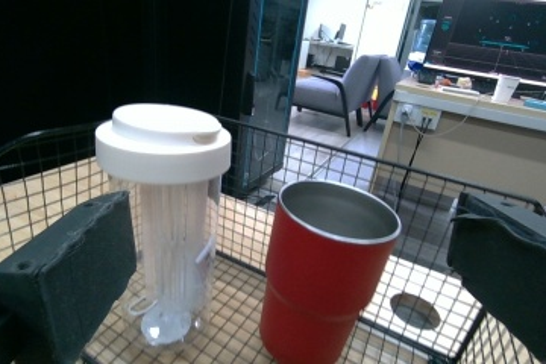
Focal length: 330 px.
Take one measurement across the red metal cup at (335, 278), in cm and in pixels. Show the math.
Physical span ≈ 7.4 cm
Edges: (266, 264), (374, 286)
Span in pixels = sqrt((374 - 266)^2 + (286 - 264)^2) = 110 px
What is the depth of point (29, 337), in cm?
5.7
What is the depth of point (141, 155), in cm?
18.0
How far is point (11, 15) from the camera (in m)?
0.971
